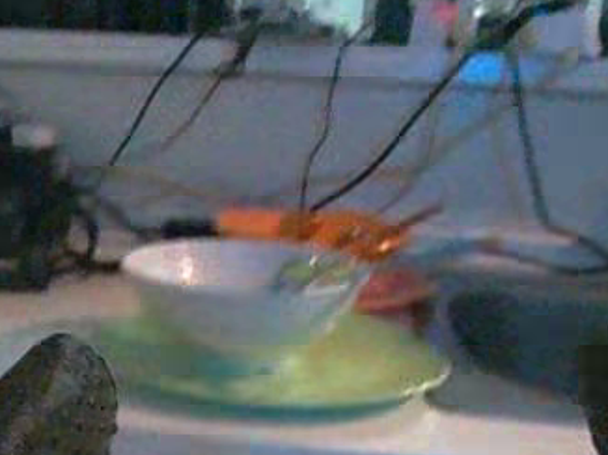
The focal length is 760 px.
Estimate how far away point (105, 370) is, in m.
0.100
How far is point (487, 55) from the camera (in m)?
0.811
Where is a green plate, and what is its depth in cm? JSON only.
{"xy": [368, 362], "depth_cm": 51.2}
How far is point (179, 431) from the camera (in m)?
0.418
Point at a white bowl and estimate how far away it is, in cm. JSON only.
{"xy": [248, 329], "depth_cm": 45.4}
